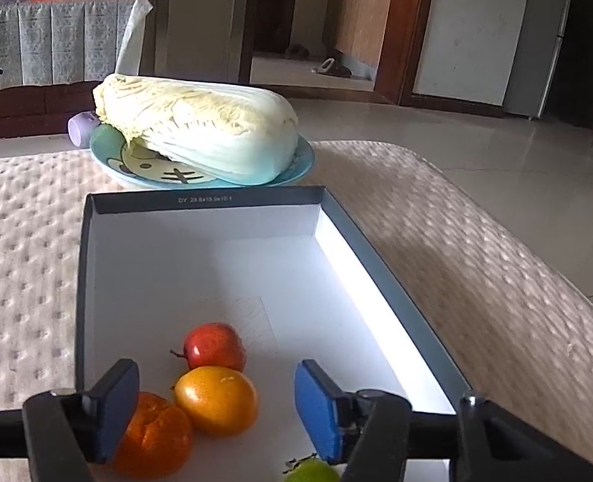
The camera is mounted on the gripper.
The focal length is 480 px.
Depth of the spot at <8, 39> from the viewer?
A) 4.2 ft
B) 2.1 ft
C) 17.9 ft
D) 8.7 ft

A) 4.2 ft

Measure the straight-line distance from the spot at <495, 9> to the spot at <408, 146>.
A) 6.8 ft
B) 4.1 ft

B) 4.1 ft

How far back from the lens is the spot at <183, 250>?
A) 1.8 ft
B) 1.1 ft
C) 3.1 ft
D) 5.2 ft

B) 1.1 ft

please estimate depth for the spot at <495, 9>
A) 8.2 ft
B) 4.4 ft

A) 8.2 ft

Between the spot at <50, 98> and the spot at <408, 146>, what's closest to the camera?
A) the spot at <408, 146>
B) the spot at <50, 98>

B) the spot at <50, 98>

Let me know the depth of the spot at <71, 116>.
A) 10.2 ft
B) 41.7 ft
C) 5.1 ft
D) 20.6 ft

C) 5.1 ft

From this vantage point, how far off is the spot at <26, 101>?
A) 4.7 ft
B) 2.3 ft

A) 4.7 ft

